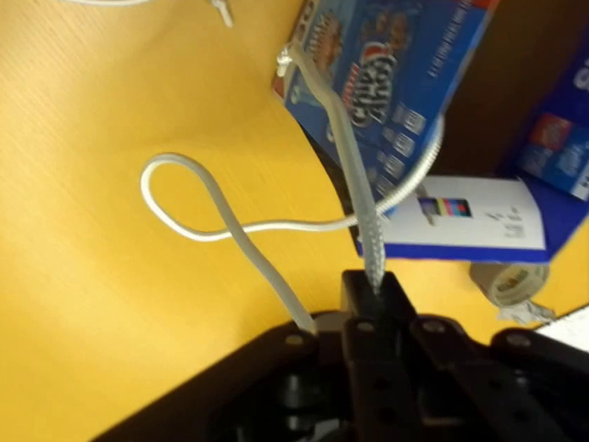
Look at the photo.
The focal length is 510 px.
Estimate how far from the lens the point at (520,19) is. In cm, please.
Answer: 45.6 centimeters
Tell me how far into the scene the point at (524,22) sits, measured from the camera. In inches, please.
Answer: 17.8 inches
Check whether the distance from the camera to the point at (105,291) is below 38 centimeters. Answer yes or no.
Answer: no
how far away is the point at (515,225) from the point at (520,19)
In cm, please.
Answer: 19.7 centimeters
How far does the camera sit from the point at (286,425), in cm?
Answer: 12.1 centimeters
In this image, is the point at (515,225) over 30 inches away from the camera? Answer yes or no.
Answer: no
